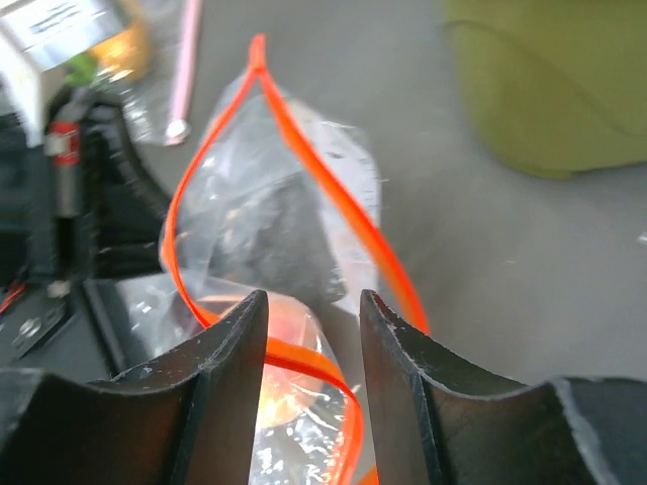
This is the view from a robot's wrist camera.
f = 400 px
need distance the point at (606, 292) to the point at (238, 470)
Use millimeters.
213 mm
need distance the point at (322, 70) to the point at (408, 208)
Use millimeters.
151 mm
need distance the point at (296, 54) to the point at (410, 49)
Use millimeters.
103 mm
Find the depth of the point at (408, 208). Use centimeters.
26.9 cm
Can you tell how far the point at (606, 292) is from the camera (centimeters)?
21.3 cm
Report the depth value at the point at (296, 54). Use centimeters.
35.0 cm
